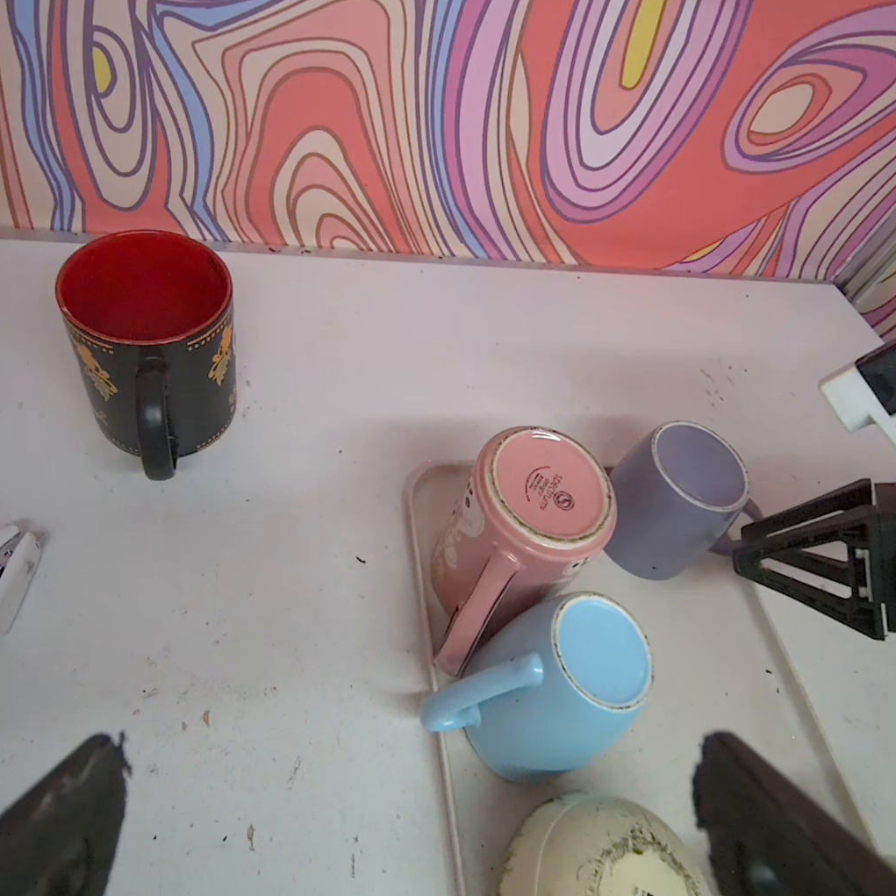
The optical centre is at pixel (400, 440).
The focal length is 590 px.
Question: From the gripper's fingertips, what is the position of the black mug, in mm? Axes: x right, y down, z forward.
Answer: (-192, -151, 333)

